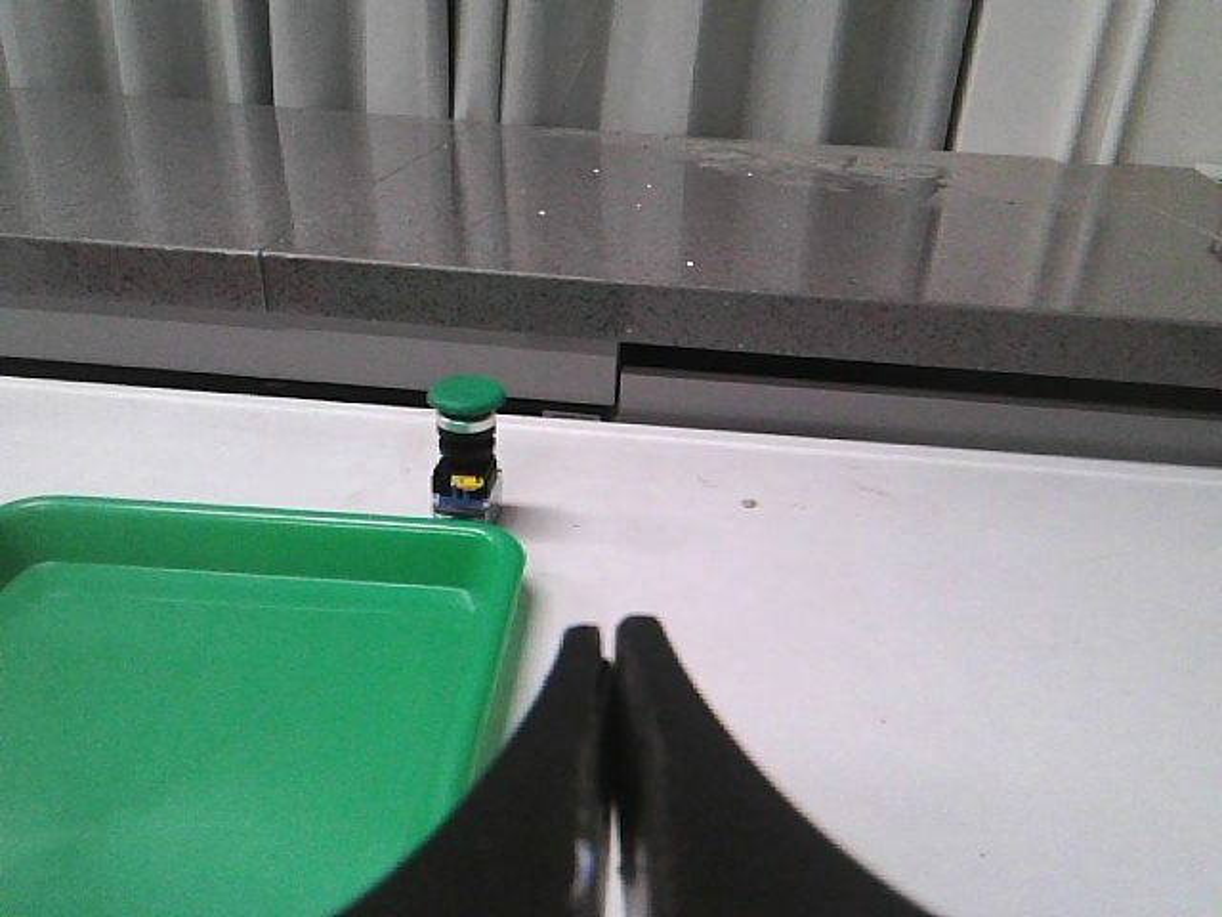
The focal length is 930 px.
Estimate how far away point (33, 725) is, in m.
0.357
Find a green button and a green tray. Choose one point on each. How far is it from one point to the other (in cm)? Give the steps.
Green button: at (461, 396), depth ~ 45.5 cm
Green tray: at (249, 696), depth ~ 37.4 cm
Difference in the image plane ~ 14.1 cm
Depth difference = 45.5 - 37.4 = 8.1 cm
Straight-line distance = sqrt(difference in the image plane**2 + depth difference**2) = sqrt(14.1**2 + 8.1**2) = 16.3 cm
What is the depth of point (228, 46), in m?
1.110
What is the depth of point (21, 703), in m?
0.366
